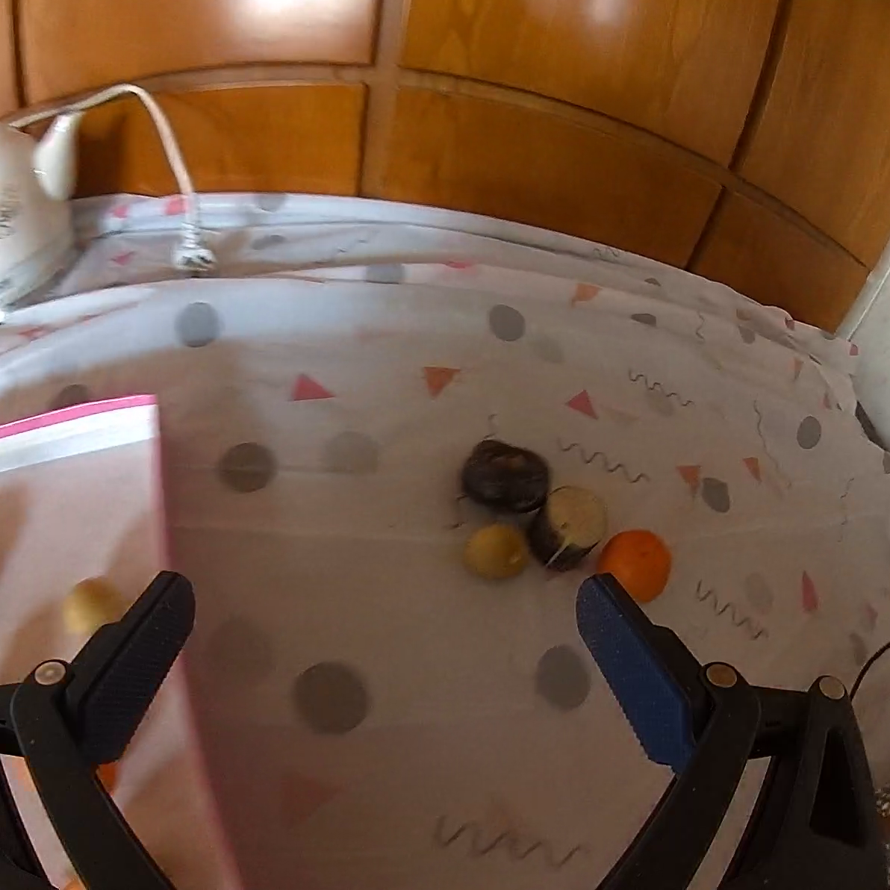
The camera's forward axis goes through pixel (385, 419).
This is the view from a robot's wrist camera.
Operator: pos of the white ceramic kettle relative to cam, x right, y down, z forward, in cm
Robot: (-30.0, -15.6, 25.9)
